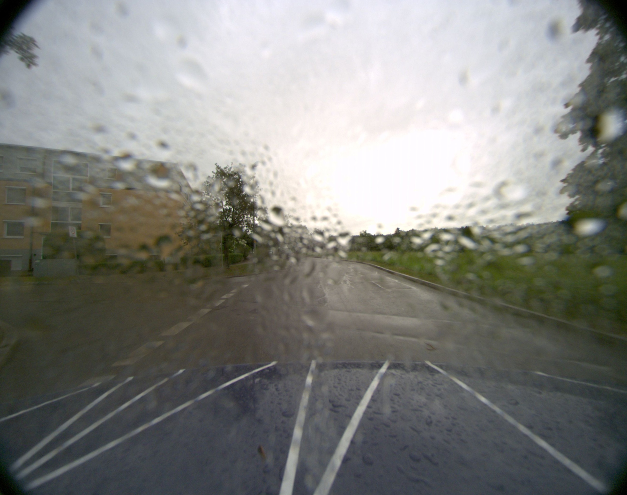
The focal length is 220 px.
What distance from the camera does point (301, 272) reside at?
16.0 meters

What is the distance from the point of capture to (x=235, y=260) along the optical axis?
24018 mm

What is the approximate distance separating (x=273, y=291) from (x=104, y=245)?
16.0m

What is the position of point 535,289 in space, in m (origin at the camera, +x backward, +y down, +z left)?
(-5.61, 1.01, -5.61)

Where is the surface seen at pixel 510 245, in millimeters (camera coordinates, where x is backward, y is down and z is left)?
(-73077, -1351, -65054)

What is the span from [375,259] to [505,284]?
583 inches

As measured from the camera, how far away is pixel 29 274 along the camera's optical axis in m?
14.7

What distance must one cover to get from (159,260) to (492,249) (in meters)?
89.9

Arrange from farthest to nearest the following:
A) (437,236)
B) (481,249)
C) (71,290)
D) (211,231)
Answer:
(481,249)
(437,236)
(211,231)
(71,290)

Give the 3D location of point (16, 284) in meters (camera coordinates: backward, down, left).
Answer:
(-11.09, 1.75, 15.01)

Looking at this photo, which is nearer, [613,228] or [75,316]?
[613,228]

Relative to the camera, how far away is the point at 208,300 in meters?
7.49

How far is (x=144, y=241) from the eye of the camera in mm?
20263

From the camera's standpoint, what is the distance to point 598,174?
427 centimetres

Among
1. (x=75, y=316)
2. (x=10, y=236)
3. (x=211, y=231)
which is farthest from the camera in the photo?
(x=10, y=236)

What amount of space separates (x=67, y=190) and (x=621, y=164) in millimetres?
33271

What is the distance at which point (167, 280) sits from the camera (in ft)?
41.9

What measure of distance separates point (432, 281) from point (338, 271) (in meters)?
6.28

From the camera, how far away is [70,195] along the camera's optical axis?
2091 centimetres

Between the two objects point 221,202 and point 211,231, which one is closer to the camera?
point 221,202

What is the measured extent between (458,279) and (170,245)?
75.4 feet

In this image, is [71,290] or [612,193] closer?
[612,193]

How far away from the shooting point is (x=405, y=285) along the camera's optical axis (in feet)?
28.1
